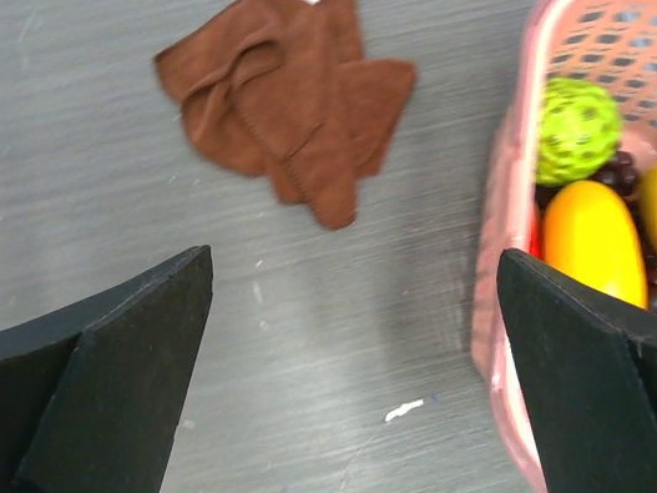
(1) Sideways move to line up with the lime-green ball @ [579, 130], please. A rough figure will do.
Solution: right: 15 centimetres
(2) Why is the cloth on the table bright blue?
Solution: It's brown, not blue.
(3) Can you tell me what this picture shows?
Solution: Two dark gripper fingers reach over a worn grey surface with a crumpled brown cloth and a pink basket of colourful, fruit-like items.
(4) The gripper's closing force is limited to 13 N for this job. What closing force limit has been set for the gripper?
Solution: The closing force limit is 13 N.
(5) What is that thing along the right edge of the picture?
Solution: It's a pink plastic basket holding colourful, fruit-like items.
